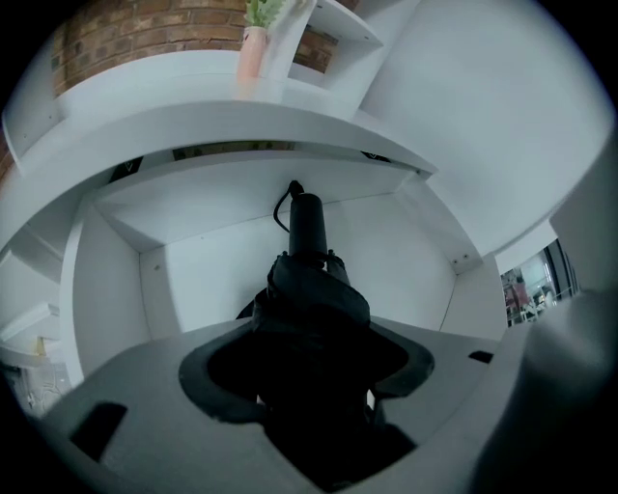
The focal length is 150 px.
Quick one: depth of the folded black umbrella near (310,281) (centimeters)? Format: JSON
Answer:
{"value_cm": 9.7}
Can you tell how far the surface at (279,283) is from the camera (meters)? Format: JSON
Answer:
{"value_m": 0.100}
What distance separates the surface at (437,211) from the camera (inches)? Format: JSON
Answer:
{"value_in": 11.9}
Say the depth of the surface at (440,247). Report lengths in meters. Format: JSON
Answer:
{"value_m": 0.324}
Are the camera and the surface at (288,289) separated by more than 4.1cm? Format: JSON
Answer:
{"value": true}
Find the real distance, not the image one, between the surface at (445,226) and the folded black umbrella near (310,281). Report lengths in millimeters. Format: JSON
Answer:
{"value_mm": 417}
